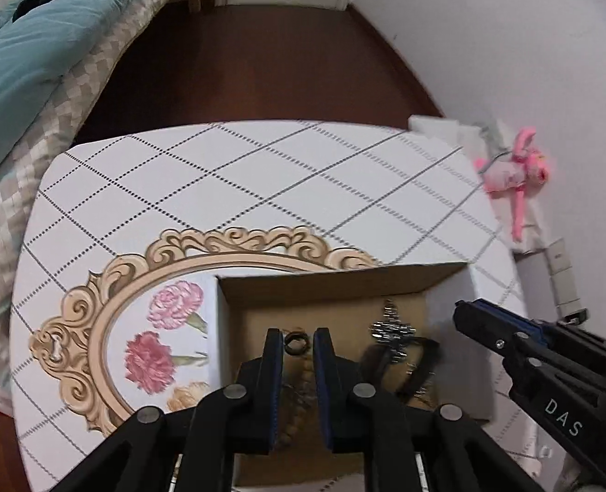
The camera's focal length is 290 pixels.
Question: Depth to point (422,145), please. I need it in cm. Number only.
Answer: 32.6

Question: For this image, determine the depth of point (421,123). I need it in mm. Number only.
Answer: 724

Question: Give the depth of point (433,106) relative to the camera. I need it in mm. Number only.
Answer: 1024

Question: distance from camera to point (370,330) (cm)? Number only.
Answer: 21.9

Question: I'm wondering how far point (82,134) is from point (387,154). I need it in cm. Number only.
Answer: 108.9

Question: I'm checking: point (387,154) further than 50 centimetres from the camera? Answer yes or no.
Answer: No

